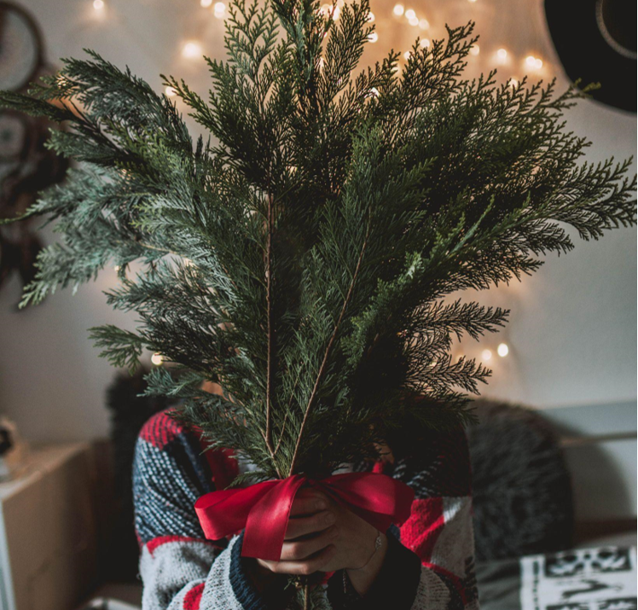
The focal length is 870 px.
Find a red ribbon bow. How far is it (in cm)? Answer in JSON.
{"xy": [279, 503], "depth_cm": 84.9}
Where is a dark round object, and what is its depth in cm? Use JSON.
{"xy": [517, 485], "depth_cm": 190.7}
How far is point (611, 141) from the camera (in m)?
1.855
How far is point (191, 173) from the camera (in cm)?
83.2
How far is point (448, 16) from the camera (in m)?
1.896
